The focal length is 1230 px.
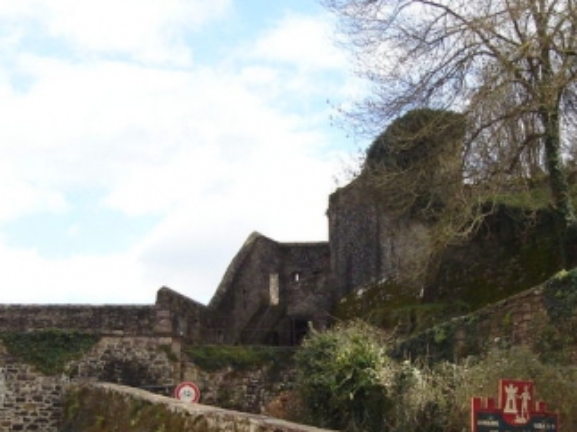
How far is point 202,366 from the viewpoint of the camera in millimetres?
27874

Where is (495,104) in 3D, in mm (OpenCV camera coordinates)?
(3582, -1927, 21203)

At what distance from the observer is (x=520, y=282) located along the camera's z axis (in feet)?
85.4

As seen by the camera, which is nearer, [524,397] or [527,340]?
[524,397]

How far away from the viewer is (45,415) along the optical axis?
26901mm

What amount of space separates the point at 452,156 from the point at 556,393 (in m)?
9.03

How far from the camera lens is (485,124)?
70.0ft

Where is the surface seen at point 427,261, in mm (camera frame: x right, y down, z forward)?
(2893, 942, 25349)

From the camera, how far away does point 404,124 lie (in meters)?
25.5

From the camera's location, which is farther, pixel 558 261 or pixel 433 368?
pixel 558 261

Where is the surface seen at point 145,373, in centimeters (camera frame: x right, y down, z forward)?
(-321, 356, 2770)

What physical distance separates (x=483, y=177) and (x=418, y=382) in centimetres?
638

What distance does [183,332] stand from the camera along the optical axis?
95.0 feet

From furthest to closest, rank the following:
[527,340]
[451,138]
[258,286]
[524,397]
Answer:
1. [258,286]
2. [451,138]
3. [527,340]
4. [524,397]

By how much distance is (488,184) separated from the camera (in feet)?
72.0

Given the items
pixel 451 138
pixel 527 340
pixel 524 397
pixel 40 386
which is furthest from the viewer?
pixel 40 386

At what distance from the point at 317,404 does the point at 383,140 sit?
34.7 ft

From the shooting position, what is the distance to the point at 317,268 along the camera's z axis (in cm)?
3542

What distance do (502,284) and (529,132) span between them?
4.96 m

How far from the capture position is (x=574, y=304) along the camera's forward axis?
1746cm

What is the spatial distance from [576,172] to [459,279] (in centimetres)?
379

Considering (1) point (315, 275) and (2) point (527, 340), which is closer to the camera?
(2) point (527, 340)

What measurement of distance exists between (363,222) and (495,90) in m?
12.2
